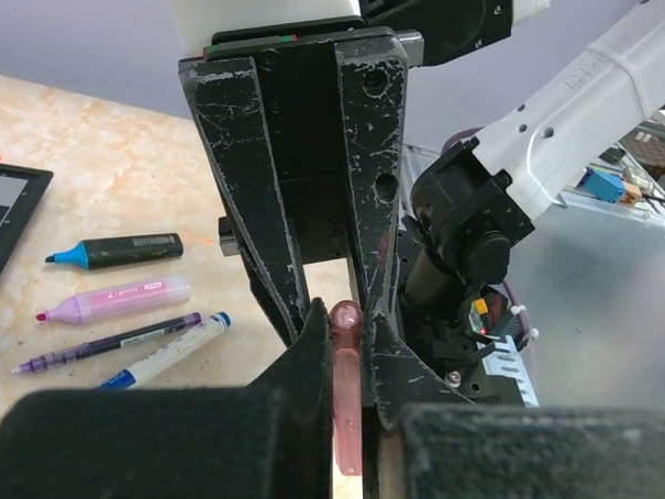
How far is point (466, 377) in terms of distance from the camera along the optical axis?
386 mm

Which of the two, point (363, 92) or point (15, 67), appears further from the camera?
point (15, 67)

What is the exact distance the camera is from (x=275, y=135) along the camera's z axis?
161 millimetres

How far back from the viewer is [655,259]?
2.090 feet

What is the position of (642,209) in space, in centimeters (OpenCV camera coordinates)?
(50.8, -6.6, 75.0)

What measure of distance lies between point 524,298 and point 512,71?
0.316 m

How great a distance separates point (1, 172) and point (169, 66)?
0.265m

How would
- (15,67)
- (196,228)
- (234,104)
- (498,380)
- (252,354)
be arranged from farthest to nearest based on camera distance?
1. (15,67)
2. (196,228)
3. (498,380)
4. (252,354)
5. (234,104)

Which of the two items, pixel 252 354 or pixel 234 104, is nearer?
pixel 234 104

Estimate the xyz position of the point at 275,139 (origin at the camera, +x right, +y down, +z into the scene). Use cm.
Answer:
(-1.9, -3.8, 16.2)

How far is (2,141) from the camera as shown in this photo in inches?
18.09

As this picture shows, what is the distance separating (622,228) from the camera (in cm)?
68.1

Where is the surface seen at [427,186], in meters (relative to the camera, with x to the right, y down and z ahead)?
(0.073, -0.049, 0.365)

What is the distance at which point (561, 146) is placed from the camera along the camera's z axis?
317 mm

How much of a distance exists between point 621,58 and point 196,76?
0.287m

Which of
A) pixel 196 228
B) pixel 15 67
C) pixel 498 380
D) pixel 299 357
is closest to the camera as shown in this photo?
pixel 299 357

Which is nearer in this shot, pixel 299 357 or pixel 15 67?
pixel 299 357

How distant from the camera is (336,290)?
1.428ft

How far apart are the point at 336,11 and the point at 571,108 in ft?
0.747

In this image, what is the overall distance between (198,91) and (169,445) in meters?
0.124

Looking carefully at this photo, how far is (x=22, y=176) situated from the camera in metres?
0.404

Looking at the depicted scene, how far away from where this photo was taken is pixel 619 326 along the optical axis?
50.3 centimetres

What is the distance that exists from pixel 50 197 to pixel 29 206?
4.4cm
